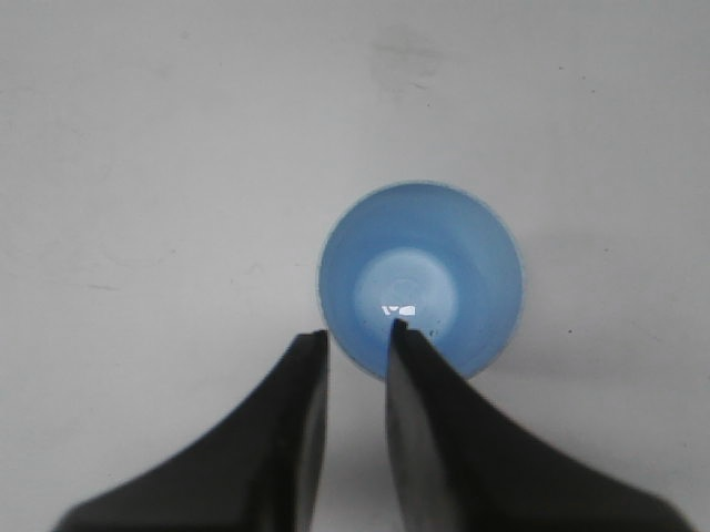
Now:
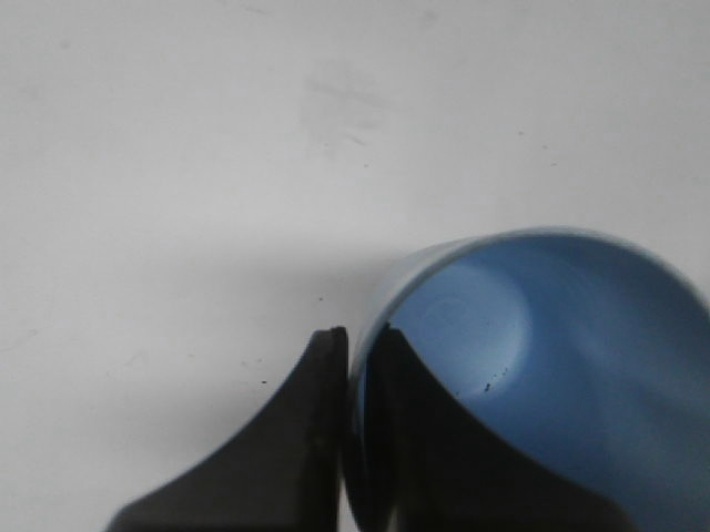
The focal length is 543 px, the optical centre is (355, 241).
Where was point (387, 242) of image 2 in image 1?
[451, 165]
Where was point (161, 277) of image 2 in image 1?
[269, 204]
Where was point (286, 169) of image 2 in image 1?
[362, 113]
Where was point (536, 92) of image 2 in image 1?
[569, 33]
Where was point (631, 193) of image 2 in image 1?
[665, 109]
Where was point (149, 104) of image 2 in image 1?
[252, 72]
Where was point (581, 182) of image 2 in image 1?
[618, 103]
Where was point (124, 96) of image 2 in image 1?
[233, 68]
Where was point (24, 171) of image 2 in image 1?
[162, 129]
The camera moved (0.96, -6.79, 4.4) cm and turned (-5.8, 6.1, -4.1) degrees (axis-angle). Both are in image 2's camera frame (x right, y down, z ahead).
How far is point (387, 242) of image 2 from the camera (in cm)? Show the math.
Same point in image 1: (451, 165)
Lens distortion: small
Without the rotation = (451, 165) rotated by (5.8, -6.1, 4.1) degrees = (401, 114)
Disparity in y = 114 - 242 = -128 px
Pixels from centre = 114 - 241 = -127 px
Depth = (focal length * move down - pixels from centre * move ahead) / disparity = (543 * (-6.79) - (-127) * 4.4) / (-128) = (-3686.97 - (-558.8)) / (-128) = -3128.17 / (-128) = 24.4 cm
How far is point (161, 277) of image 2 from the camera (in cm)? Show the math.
Same point in image 1: (269, 204)
Lens distortion: small
Without the rotation = (269, 204) rotated by (5.8, -6.1, 4.1) degrees = (212, 138)
Disparity in y = 138 - 277 = -139 px
Pixels from centre = 138 - 241 = -103 px
Depth = (focal length * move down - pixels from centre * move ahead) / disparity = (543 * (-6.79) - (-103) * 4.4) / (-139) = (-3686.97 - (-453.2)) / (-139) = -3233.77 / (-139) = 23.3 cm
